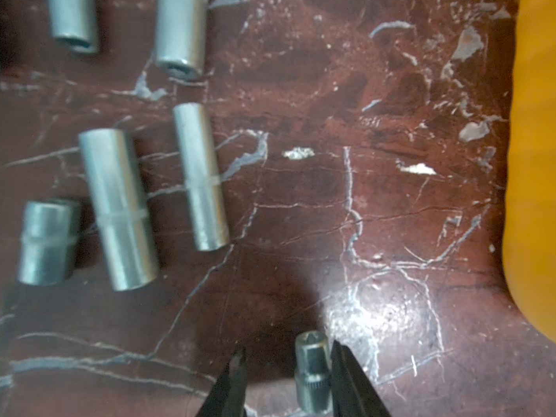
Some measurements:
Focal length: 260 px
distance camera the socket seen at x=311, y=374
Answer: 91 millimeters
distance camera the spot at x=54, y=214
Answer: 86 millimeters
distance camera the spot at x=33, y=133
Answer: 94 millimeters
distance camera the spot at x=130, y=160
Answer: 88 millimeters
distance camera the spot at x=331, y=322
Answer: 108 millimeters
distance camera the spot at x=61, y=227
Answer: 87 millimeters
